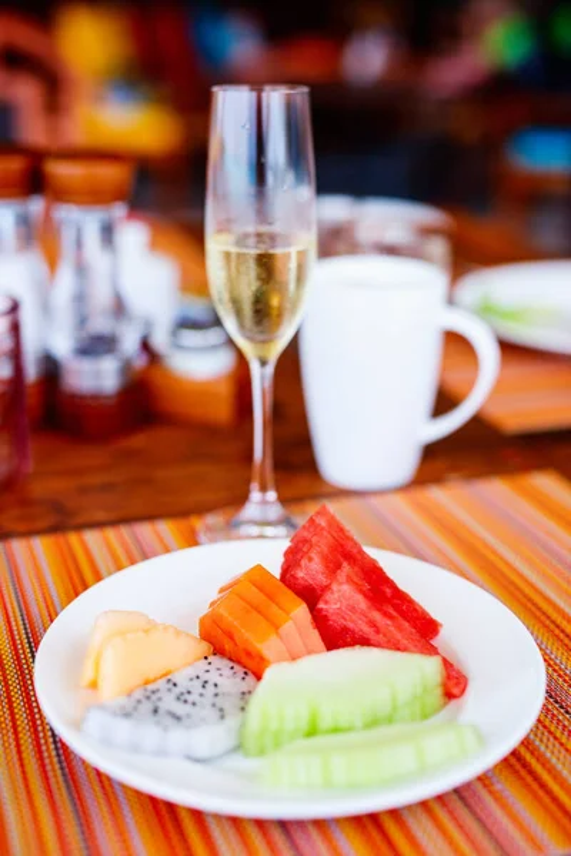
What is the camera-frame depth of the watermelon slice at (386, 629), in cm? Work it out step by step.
Edge pixels: (329, 584), (454, 700)
Actual size parallel to the image plane ≈ 9.2 cm
Size in pixels = sqrt((454 - 329)^2 + (700 - 584)^2) = 171 px
Focal length ≈ 1050 px
Depth = focal length * actual size / size in pixels = 1050 * 9.2 / 171 = 56.5 cm
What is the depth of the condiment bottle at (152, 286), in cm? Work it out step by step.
Edge pixels: (146, 223), (152, 350)
Actual size parallel to the image plane ≈ 12.7 cm
Size in pixels = sqrt((152 - 146)^2 + (350 - 223)^2) = 127 px
Depth = focal length * actual size / size in pixels = 1050 * 12.7 / 127 = 105.0 cm
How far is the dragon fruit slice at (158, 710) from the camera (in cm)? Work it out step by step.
Edge pixels: (96, 740), (252, 675)
Actual size parallel to the image plane ≈ 7.9 cm
Size in pixels = sqrt((252 - 96)^2 + (740 - 675)^2) = 169 px
Depth = focal length * actual size / size in pixels = 1050 * 7.9 / 169 = 49.1 cm
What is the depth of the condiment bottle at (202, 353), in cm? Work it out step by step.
Edge pixels: (195, 296), (195, 425)
Actual size parallel to the image plane ≈ 12.3 cm
Size in pixels = 425 - 296 = 129 px
Depth = focal length * actual size / size in pixels = 1050 * 12.3 / 129 = 100.1 cm
